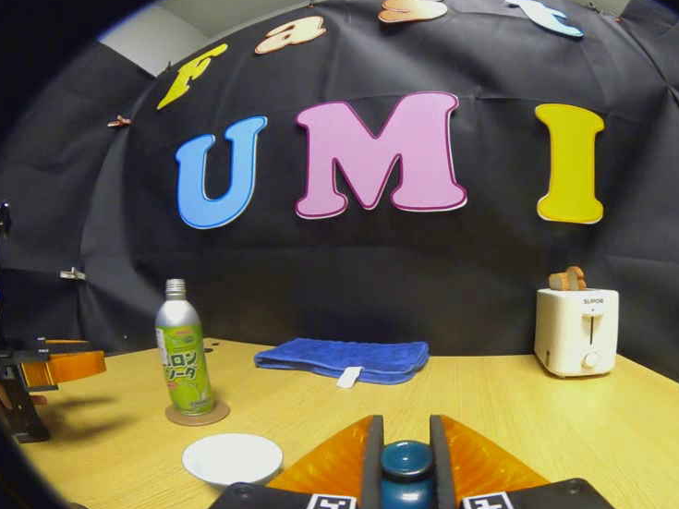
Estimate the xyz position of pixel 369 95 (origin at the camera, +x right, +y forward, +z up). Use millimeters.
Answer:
(46, 588, 414)

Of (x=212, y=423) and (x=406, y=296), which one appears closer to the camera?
(x=212, y=423)

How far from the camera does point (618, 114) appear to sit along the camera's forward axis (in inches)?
14.25

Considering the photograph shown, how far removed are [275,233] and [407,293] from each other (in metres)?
0.35

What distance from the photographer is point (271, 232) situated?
70.4cm

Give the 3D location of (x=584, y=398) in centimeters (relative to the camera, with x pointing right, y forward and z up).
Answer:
(32.3, 25.0, -21.8)

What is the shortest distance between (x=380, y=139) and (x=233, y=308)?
1.997ft

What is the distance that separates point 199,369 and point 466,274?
52.0 cm

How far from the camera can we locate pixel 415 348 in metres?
0.58

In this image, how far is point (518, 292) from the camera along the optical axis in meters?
0.52

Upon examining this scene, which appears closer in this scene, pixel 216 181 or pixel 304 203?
pixel 304 203

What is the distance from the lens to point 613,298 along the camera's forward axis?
302mm

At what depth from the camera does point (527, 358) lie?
48.6cm

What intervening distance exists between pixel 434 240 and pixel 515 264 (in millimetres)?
179

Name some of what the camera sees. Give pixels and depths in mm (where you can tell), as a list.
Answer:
- white toaster (575, 331): 330 mm
- wooden table (643, 448)
- teal teacup lid (406, 485): 75 mm
- bottle (183, 356): 323 mm
- folded blue towel (343, 358): 559 mm

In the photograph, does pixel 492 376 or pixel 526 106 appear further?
pixel 526 106

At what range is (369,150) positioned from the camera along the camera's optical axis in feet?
1.96

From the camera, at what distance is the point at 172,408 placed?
32.1 cm
